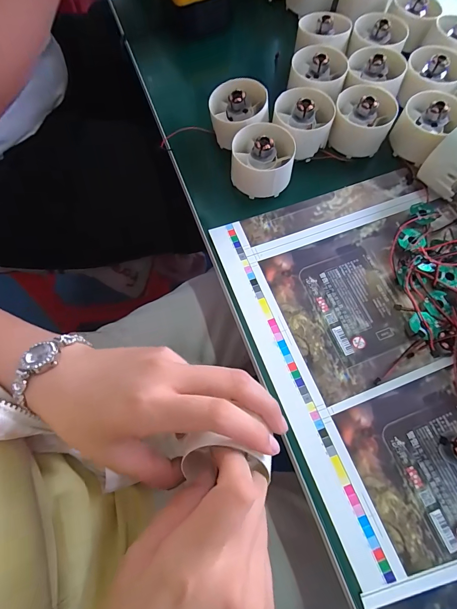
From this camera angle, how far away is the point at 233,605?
13.8cm

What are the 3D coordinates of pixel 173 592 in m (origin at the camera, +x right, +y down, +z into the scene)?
(-0.023, 0.119, 0.134)

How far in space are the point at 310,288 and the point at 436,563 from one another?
0.188 metres

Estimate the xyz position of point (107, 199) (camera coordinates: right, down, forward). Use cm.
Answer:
(-18.4, -15.9, 49.3)

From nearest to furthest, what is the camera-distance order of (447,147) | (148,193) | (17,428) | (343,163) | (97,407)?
(97,407) < (17,428) < (447,147) < (343,163) < (148,193)

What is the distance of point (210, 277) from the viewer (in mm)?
455

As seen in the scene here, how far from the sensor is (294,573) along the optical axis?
33.8 cm

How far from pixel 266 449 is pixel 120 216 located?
45.8 cm

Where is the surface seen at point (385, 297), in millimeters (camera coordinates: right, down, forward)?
(122, -5, 254)

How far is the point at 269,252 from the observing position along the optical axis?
0.270 m

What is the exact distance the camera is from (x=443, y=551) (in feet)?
0.638

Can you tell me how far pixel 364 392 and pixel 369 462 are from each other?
45 mm

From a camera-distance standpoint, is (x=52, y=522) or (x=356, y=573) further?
(x=52, y=522)

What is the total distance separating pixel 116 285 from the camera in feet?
2.136

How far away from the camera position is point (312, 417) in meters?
0.223

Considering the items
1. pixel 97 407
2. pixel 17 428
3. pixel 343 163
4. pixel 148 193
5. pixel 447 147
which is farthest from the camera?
pixel 148 193

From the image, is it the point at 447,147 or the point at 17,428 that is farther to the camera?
the point at 447,147

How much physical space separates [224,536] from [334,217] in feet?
0.802

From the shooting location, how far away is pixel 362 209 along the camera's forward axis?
0.929ft

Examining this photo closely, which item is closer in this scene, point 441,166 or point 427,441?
point 427,441

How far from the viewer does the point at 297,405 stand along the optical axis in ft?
0.742

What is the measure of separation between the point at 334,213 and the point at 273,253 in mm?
67

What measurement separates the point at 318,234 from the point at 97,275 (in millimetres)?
484
